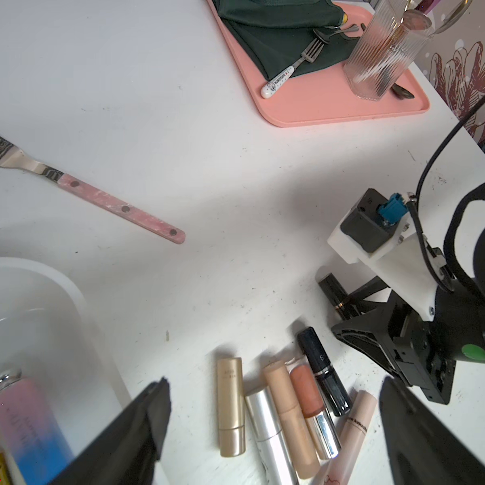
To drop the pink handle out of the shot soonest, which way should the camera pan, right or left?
right
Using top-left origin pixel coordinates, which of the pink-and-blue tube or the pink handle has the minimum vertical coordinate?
the pink handle
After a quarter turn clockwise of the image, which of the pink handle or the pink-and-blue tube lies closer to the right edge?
the pink handle
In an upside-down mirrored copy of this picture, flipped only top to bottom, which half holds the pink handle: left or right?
left
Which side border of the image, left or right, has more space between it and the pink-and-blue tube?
right
